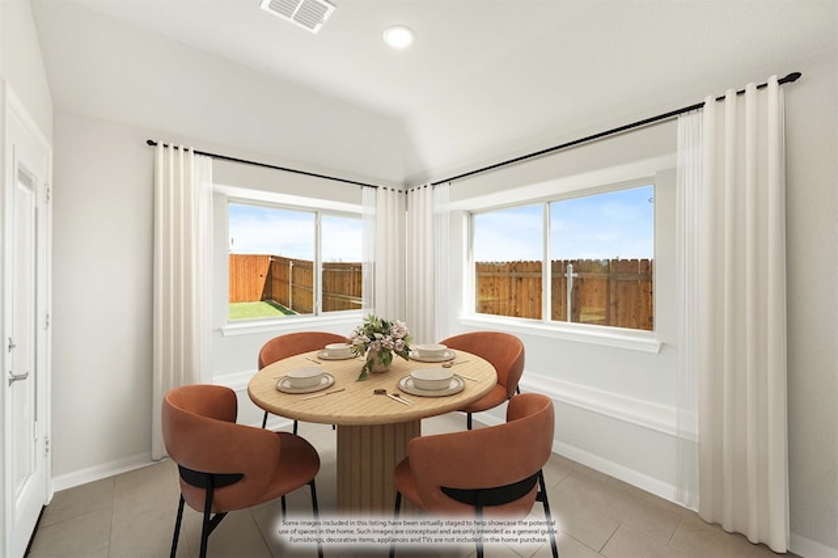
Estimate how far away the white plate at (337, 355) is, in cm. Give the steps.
Endpoints: (316, 354), (356, 355)
Actual size ≈ 25.5 cm
Apparent size = √((356 − 316)² + (355 − 354)²) = 40 px
Focal length ≈ 350 px
Depth = focal length × actual size / apparent size = 350 × 25.5 / 40 = 223.1 cm
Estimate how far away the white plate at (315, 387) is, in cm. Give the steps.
Endpoints: (276, 386), (334, 382)
Actual size ≈ 28.4 cm
Apparent size = √((334 − 276)² + (386 − 382)²) = 58 px
Depth = focal length × actual size / apparent size = 350 × 28.4 / 58 = 171.4 cm
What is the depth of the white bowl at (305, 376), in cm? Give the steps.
Endpoints: (286, 377), (324, 373)
Actual size ≈ 18.2 cm
Apparent size = √((324 − 286)² + (377 − 373)²) = 38 px
Depth = focal length × actual size / apparent size = 350 × 18.2 / 38 = 167.6 cm
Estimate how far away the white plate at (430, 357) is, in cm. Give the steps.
Endpoints: (409, 355), (455, 356)
Actual size ≈ 28.7 cm
Apparent size = √((455 − 409)² + (356 − 355)²) = 46 px
Depth = focal length × actual size / apparent size = 350 × 28.7 / 46 = 218.4 cm
